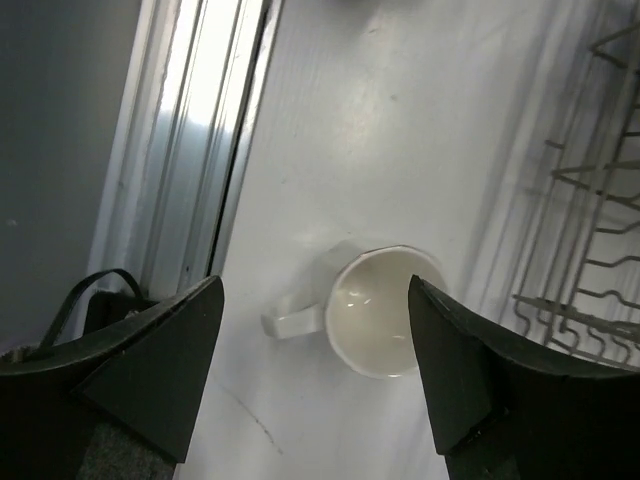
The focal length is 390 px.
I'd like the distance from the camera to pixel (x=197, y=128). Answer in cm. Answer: 31.3
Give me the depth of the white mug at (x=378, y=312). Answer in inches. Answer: 12.2
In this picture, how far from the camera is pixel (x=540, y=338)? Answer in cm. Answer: 37.0
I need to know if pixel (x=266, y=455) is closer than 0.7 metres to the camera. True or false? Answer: True.
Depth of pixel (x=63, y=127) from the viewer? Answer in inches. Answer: 11.6
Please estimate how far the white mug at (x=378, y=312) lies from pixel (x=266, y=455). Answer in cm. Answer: 17.0
